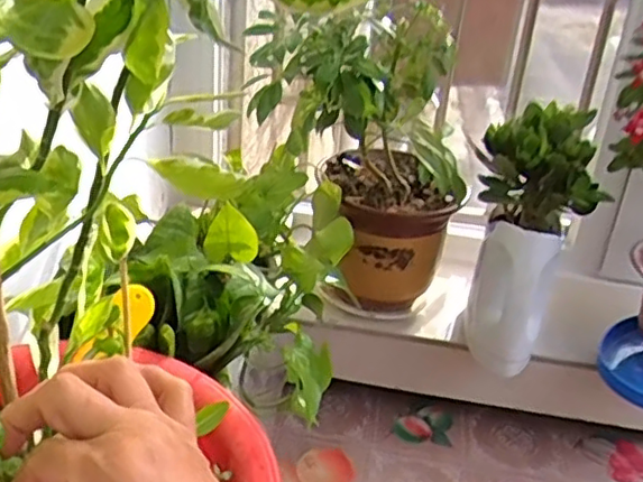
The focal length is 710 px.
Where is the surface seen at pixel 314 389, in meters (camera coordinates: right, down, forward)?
(-0.006, 0.138, 0.666)

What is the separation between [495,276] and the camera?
2.768ft

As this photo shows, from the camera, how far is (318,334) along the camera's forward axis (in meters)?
0.92

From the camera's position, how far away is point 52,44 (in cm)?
23.9

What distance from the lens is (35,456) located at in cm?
30.3

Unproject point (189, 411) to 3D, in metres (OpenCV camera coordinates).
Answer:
(-0.065, 0.084, 0.349)

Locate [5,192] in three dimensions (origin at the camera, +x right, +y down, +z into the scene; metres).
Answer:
(-0.127, -0.020, 0.281)

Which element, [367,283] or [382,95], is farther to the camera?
[367,283]

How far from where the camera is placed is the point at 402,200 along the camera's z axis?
87.3 centimetres

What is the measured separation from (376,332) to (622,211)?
335 mm

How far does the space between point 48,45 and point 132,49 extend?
0.211 feet

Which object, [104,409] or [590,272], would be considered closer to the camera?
[104,409]

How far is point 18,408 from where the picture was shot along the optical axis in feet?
1.04

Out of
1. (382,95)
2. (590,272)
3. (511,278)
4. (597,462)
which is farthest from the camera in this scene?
(590,272)

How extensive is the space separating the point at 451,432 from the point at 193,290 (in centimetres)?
50.7

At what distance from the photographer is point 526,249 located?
80.1 cm

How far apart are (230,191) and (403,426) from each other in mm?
695

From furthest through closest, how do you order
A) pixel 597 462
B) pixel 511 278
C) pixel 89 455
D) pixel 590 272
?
1. pixel 590 272
2. pixel 597 462
3. pixel 511 278
4. pixel 89 455

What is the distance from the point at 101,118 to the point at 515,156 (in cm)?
57.0

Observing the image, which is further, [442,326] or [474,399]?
[442,326]

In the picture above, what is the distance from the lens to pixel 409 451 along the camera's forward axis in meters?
0.93

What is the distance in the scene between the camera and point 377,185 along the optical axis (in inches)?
34.65

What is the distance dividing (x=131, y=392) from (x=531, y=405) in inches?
28.53
